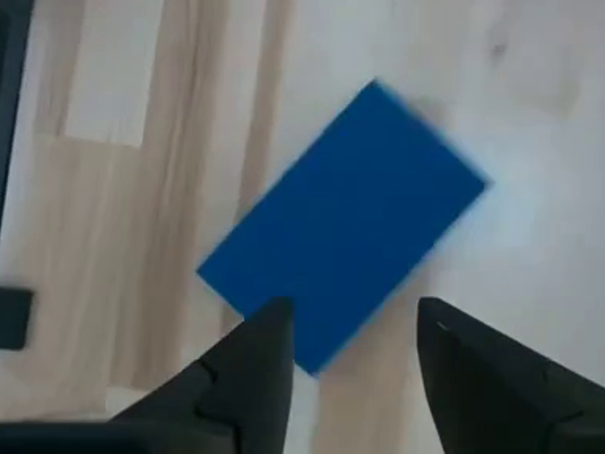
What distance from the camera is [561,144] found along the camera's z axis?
231 millimetres

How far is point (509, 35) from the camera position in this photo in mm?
234

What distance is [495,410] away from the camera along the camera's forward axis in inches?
2.78

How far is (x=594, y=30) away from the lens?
233 millimetres

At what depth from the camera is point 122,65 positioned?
24.1 cm

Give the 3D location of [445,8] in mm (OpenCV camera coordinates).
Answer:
(66, -101, 236)

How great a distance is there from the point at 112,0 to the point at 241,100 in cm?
7.8

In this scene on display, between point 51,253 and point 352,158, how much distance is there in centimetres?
14.5

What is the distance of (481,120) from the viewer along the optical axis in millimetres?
233

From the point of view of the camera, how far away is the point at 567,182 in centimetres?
23.0

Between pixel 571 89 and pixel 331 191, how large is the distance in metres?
0.121

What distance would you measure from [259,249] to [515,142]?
0.126m

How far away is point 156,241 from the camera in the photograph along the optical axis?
9.32 inches

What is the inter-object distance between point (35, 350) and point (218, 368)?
7.94 inches

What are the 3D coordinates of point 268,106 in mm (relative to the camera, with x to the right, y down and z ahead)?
(-16, -56, 237)

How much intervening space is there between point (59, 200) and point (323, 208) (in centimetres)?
12.4

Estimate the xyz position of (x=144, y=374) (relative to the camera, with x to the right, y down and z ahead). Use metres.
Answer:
(-0.072, 0.067, 0.234)

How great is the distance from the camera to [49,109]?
0.242m
